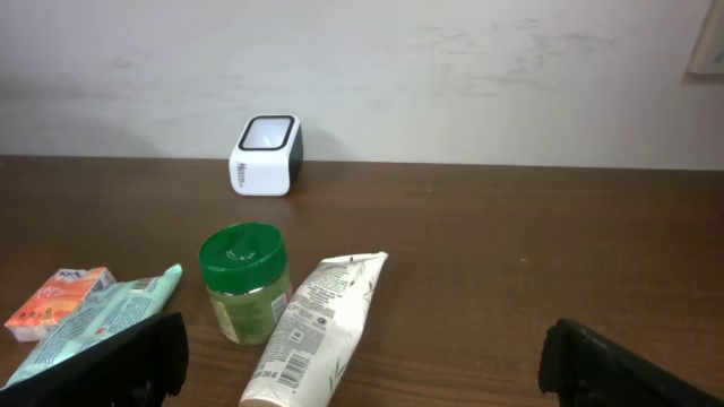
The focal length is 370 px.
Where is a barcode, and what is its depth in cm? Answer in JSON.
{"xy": [292, 374], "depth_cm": 23.0}
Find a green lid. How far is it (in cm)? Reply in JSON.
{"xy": [242, 254], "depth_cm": 27.9}
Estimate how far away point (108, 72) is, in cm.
64.8
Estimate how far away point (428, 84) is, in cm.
56.1
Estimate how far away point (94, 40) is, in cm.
62.3
